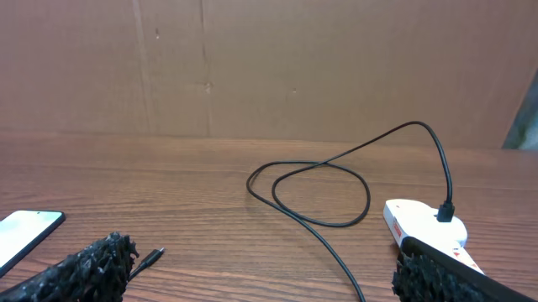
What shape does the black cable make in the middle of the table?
A loose, rounded loop
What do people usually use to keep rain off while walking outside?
An umbrella
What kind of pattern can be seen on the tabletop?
The brown tabletop has a streaky wood grain running across it.
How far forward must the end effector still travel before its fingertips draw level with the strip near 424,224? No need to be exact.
Close to 167mm.
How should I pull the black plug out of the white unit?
Hold the white unit steady and pull on the plug's body rather than on the cord.
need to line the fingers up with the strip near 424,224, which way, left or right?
Pretty sure it's right.
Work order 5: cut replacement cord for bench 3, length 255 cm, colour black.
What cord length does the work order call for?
255 cm
